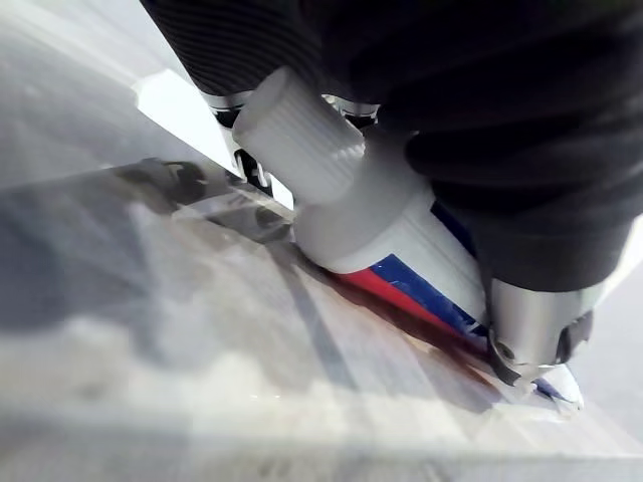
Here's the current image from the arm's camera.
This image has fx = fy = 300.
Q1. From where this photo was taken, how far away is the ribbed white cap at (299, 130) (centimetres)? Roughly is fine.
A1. 8 centimetres.

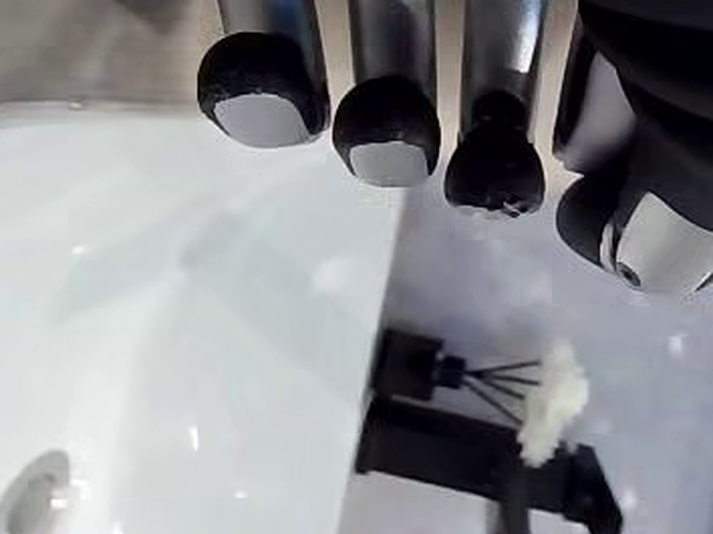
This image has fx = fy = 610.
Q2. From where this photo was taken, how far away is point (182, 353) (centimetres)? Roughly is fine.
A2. 37 centimetres.

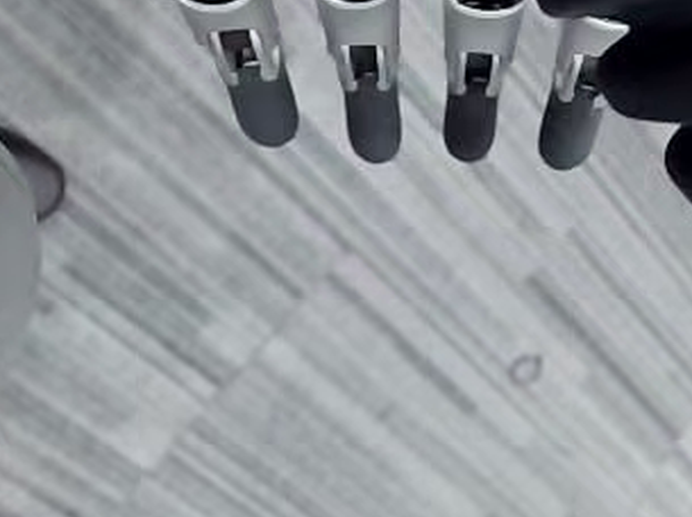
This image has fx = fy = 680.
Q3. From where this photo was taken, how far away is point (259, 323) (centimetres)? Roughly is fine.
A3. 63 centimetres.

